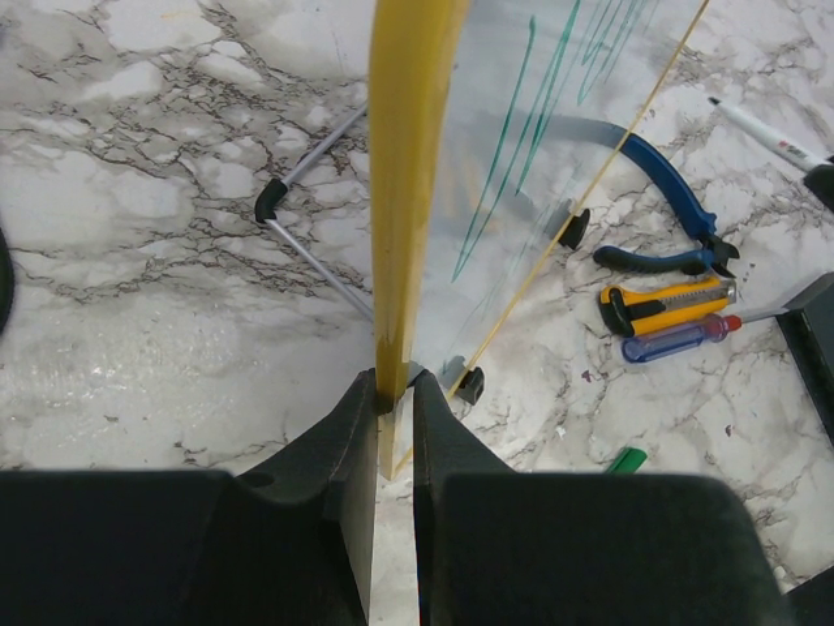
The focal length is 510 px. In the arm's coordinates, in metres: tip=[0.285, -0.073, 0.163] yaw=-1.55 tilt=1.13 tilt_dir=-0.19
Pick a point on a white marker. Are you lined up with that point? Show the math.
White marker: at (765, 136)
Going straight down, the gripper lands at: (301, 405)
Error right in the picture ≈ 0.222 m
Error up in the picture ≈ 0.143 m
Picture right, in the arm's axes = (cos(yaw), sin(yaw)) = (cos(-1.55), sin(-1.55)) = (0.021, -1.000)
Picture up, in the arm's axes = (-sin(yaw), cos(yaw)) = (1.000, 0.021)
Move = error right × picture right + error up × picture up = 0.222 × (0.021, -1.000) + 0.143 × (1.000, 0.021) = (0.148, -0.219) m
New position = tip + move = (0.285, -0.073) + (0.148, -0.219) = (0.433, -0.292) m
Length of the move = √(0.148² + (-0.219)²) = 0.264 m
Lined up (within 0.02 m)? 0.264 ≥ 0.02, so no
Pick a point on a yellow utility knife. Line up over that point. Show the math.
Yellow utility knife: at (632, 313)
Going straight down, the gripper lands at: (301, 405)
Error right in the picture ≈ 0.230 m
Error up in the picture ≈ 0.067 m
Picture right, in the arm's axes = (cos(yaw), sin(yaw)) = (cos(-1.55), sin(-1.55)) = (0.021, -1.000)
Picture up, in the arm's axes = (-sin(yaw), cos(yaw)) = (1.000, 0.021)
Move = error right × picture right + error up × picture up = 0.230 × (0.021, -1.000) + 0.067 × (1.000, 0.021) = (0.072, -0.229) m
New position = tip + move = (0.285, -0.073) + (0.072, -0.229) = (0.357, -0.302) m
Length of the move = √(0.072² + (-0.229)²) = 0.240 m
Lined up to begin with (within 0.02 m)? 0.240 ≥ 0.02, so no
